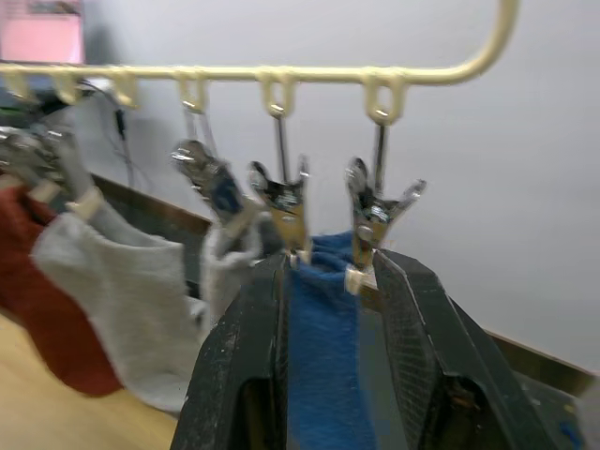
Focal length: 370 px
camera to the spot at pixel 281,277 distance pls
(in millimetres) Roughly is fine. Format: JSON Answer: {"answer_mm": 85}
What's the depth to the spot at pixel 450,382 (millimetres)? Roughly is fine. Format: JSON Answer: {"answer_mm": 60}
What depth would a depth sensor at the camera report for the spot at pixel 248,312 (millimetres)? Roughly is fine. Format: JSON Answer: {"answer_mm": 75}
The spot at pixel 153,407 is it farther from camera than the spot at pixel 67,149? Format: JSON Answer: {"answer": true}
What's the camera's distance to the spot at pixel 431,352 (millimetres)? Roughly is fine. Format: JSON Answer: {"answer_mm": 64}
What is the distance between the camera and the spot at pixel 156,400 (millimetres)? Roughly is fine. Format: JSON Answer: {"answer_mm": 296}
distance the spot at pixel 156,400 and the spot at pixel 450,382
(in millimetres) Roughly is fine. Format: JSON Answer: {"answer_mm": 299}
